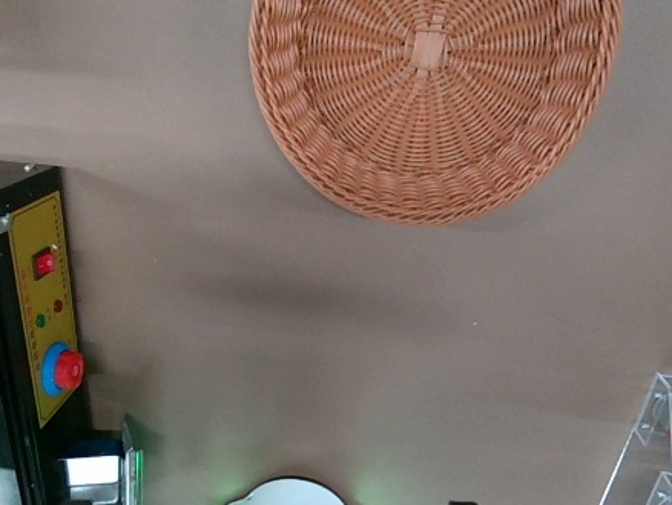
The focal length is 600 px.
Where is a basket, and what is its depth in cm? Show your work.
Pixel: (430, 74)
Endpoints: (255, 84), (603, 84)
Apparent span = 603 - 255 = 348 px
Real span ~ 28.2 cm
Depth = focal length * real span / apparent span = 600 * 28.2 / 348 = 48.6 cm
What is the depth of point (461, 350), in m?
0.651
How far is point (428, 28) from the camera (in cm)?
50.7
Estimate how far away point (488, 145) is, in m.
0.541
